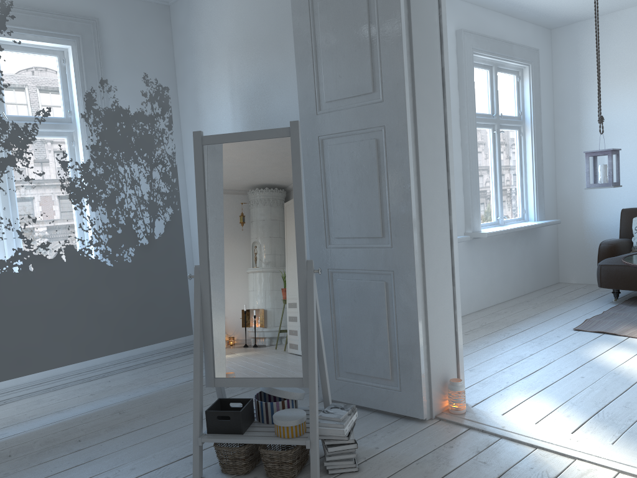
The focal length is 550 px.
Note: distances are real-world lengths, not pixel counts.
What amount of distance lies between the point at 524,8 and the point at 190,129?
3409mm

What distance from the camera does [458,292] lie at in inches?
116

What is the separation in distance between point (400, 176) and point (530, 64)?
3.79m

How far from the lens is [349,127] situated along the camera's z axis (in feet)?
9.27

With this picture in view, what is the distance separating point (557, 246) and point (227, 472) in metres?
5.08

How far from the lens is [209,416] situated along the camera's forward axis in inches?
93.8

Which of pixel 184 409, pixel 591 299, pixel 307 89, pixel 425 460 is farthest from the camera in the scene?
pixel 591 299

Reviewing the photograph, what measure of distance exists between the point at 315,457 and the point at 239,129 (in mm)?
2328

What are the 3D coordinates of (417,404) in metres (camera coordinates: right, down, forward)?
(0.49, 0.78, 2.77)

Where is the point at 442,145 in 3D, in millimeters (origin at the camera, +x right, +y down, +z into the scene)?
(634, -530, 2817)

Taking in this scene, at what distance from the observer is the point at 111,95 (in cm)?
399

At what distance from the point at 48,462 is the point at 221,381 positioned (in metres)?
0.99

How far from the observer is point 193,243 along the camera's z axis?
4427 millimetres

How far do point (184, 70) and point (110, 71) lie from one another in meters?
0.54

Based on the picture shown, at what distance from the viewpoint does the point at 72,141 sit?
390cm

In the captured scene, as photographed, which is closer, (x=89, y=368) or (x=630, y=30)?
(x=89, y=368)

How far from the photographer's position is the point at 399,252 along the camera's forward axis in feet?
8.96

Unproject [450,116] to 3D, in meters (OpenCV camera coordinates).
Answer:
(0.68, -0.69, 2.85)

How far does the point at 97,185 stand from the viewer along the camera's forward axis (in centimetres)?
342

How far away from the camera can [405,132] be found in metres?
2.63

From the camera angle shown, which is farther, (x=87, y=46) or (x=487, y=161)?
(x=487, y=161)

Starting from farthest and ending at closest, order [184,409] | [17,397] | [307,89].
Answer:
1. [17,397]
2. [184,409]
3. [307,89]

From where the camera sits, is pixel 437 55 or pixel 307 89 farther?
pixel 307 89
